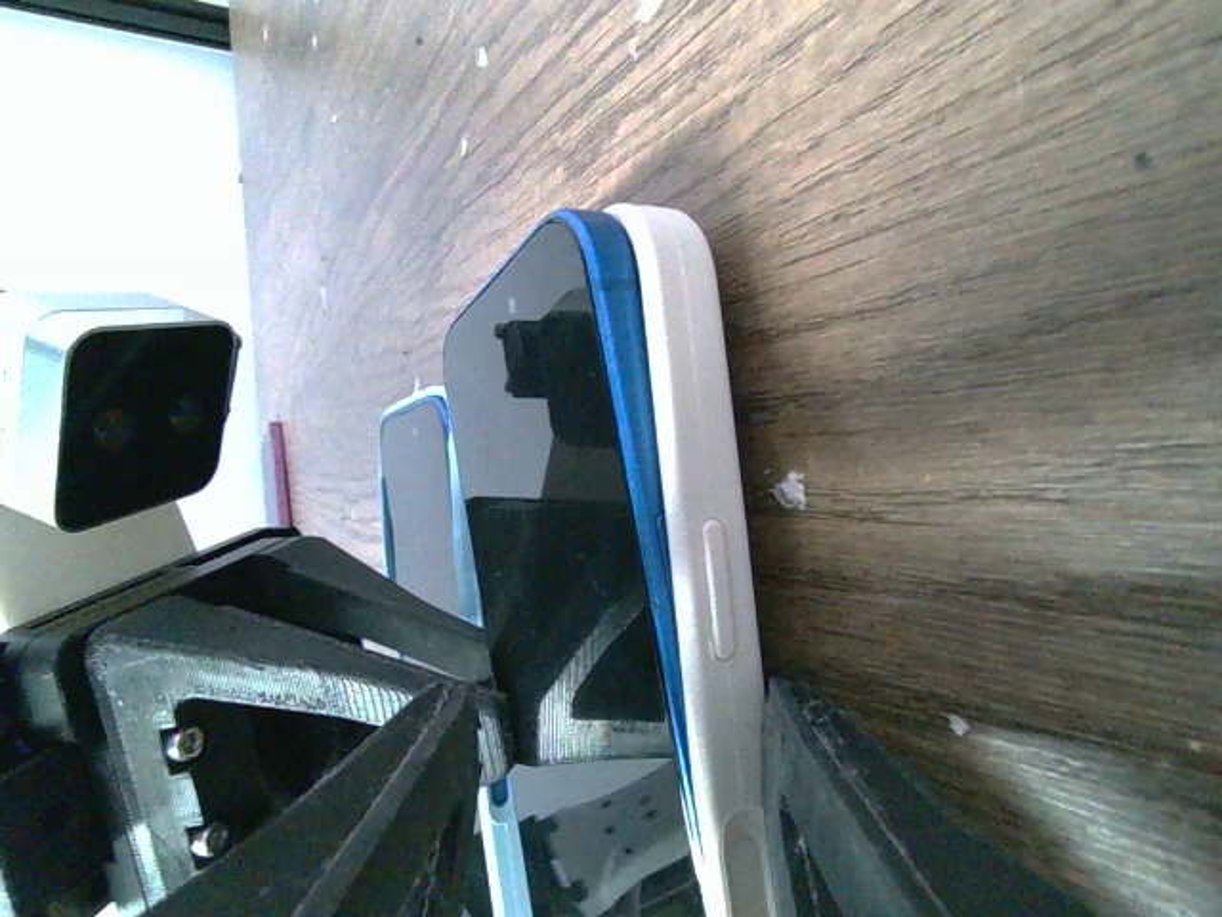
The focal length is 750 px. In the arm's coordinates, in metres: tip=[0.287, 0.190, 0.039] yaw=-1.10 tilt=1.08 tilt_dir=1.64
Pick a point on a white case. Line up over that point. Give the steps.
White case: at (684, 339)
Where the gripper would land: (653, 719)
Gap right in the image ≈ -0.001 m
Gap up in the image ≈ 0.050 m
Image right, in the arm's axes = (cos(yaw), sin(yaw)) = (cos(-1.10), sin(-1.10)) = (0.454, -0.891)
Image up, in the arm's axes = (-sin(yaw), cos(yaw)) = (0.891, 0.454)
Move = gap right · image right + gap up · image up = -0.001 · (0.454, -0.891) + 0.050 · (0.891, 0.454) = (0.044, 0.024) m
Target = tip + move = (0.287, 0.190) + (0.044, 0.024) = (0.331, 0.214) m
Distance to move = √(0.044² + 0.024²) = 0.050 m
Lined up already (within 0.02 m)? 0.050 ≥ 0.02, so no
